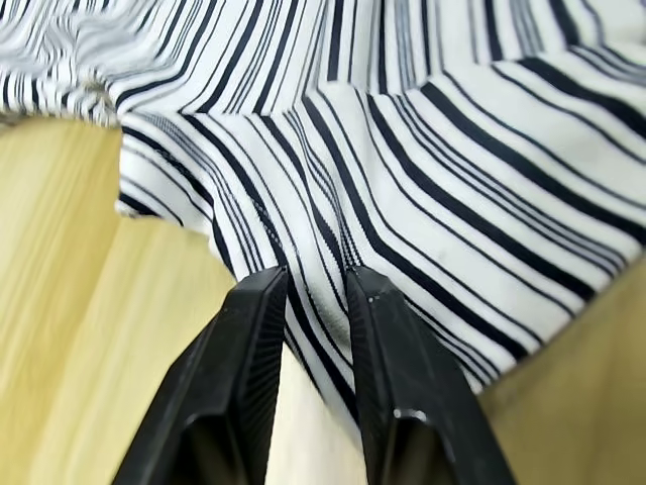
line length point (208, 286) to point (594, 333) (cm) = 13.5
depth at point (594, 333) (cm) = 9.2
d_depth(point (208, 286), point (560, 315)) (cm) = 3.7
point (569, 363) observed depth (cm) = 9.2
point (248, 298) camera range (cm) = 7.3
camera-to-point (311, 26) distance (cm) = 13.7
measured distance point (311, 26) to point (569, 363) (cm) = 16.4
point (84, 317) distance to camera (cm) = 15.8
